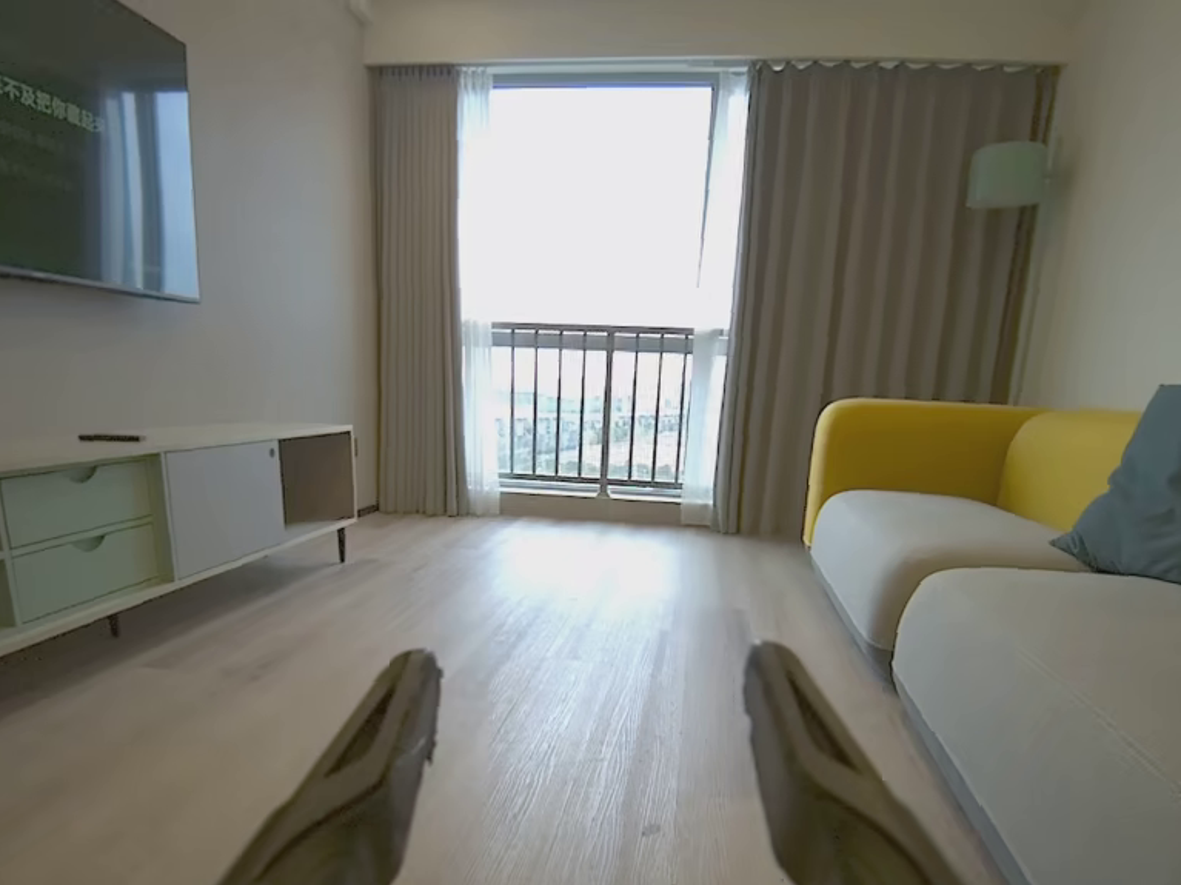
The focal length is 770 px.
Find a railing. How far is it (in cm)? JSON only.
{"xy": [590, 379], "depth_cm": 385.8}
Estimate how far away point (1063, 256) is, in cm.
309.0
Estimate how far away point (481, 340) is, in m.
3.720
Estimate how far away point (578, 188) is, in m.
3.671
